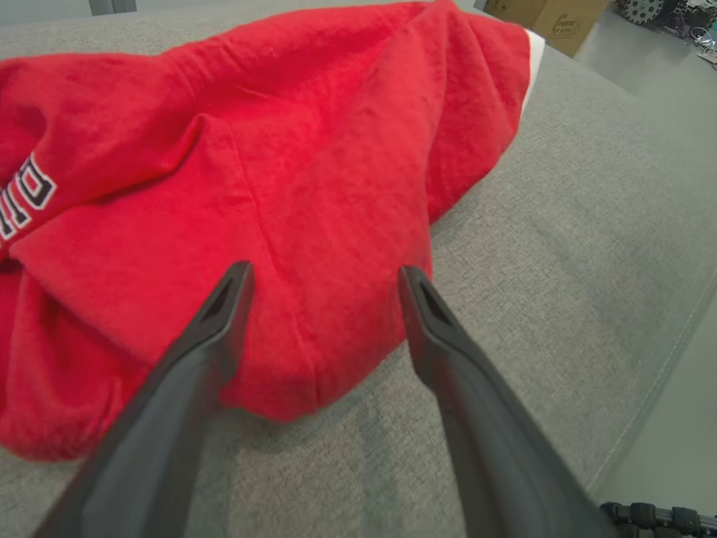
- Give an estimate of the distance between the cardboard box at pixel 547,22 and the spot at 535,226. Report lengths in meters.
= 1.073
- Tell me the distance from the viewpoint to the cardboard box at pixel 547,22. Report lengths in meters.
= 0.985
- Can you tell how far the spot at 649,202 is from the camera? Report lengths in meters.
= 0.277
